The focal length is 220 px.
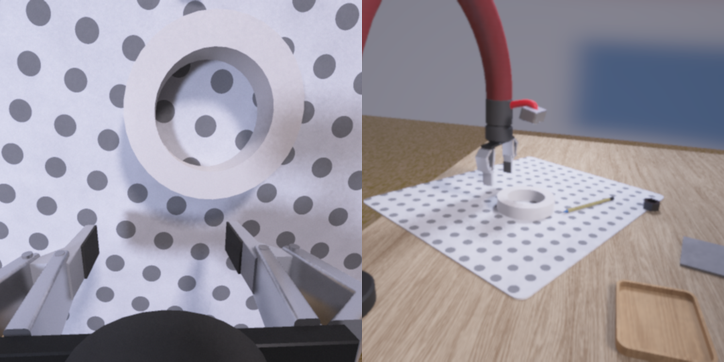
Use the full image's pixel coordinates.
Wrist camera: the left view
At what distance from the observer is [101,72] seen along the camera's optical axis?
0.149 metres

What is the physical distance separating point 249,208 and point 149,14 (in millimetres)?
160

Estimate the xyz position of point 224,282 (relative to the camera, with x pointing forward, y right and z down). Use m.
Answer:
(0.196, 0.039, 0.091)

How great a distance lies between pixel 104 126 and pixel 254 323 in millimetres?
221

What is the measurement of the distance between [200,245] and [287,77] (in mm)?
138

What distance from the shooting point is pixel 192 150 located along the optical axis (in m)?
0.167

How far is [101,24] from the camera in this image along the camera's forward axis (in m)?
0.142

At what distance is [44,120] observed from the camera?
152 millimetres

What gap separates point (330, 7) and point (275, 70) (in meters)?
0.069

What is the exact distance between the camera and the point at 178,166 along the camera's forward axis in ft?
0.473

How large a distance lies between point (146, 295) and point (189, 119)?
157 mm

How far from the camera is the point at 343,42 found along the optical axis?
16.0cm

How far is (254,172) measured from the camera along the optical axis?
150mm

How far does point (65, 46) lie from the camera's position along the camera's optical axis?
0.468 ft

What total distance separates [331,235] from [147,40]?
0.214m

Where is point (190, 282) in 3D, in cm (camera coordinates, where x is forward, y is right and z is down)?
(19.3, 0.8, 9.1)

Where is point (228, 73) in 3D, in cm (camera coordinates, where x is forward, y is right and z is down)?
(15.7, 3.4, -7.7)

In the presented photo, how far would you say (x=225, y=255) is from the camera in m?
0.190
